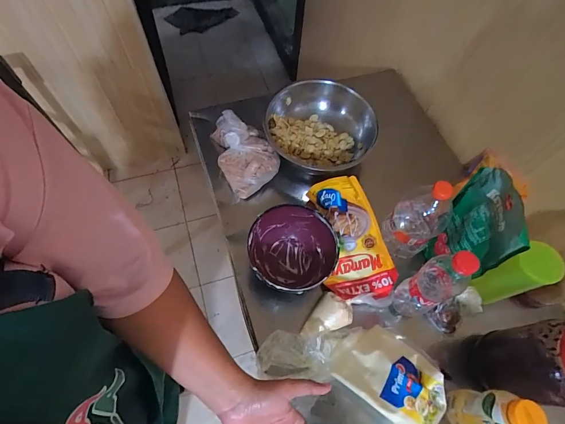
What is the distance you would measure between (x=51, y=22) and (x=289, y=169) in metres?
0.854

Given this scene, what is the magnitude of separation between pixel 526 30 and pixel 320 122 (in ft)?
1.444

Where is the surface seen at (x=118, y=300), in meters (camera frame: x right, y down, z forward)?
(-0.164, 0.089, 0.325)

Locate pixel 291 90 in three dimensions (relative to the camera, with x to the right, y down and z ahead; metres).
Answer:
(0.022, -0.303, 0.809)

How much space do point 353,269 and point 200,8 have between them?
2368mm

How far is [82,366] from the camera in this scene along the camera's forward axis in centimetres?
23.7

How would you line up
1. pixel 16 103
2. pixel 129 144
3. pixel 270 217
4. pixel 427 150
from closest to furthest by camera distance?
pixel 16 103, pixel 270 217, pixel 427 150, pixel 129 144

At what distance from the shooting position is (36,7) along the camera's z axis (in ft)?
2.992

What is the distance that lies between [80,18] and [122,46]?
0.153 meters

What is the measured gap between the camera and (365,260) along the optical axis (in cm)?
67.1

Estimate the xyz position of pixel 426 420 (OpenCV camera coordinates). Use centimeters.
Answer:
(20.4, 29.5, 45.9)

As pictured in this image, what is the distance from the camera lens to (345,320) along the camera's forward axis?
1.921ft

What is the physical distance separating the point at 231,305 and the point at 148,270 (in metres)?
1.032

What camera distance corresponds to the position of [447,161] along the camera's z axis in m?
0.849

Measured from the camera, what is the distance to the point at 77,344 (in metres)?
0.231

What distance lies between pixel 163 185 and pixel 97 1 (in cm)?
74.8

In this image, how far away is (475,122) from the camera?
0.781m

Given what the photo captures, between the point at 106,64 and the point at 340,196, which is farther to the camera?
the point at 106,64

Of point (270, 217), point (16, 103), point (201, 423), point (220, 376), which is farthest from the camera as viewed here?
point (201, 423)

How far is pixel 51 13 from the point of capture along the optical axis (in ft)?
3.069

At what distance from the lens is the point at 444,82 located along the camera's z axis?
0.847 m

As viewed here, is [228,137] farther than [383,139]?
No

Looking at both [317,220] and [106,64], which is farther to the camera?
[106,64]
